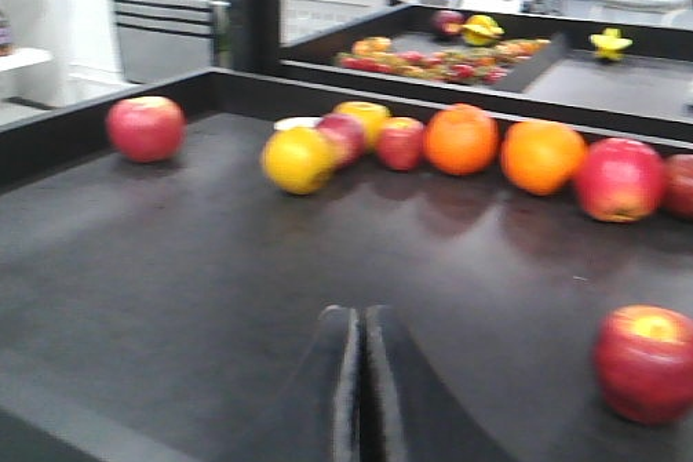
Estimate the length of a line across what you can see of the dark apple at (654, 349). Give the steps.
Actual size ≈ 8.1 cm
Endpoints: (654, 306), (654, 424)
Size in the image = 424 - 306 = 118 px
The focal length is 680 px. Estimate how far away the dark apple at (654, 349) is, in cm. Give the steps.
Distance from the camera = focal length × actual size / size in the image = 680 × 8.1 / 118 = 46.7 cm
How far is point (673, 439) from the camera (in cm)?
48.0
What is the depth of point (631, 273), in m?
0.693
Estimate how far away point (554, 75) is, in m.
1.445
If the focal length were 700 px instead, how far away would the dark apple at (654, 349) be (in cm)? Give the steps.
Distance from the camera = focal length × actual size / size in the image = 700 × 8.1 / 118 = 48.1 cm
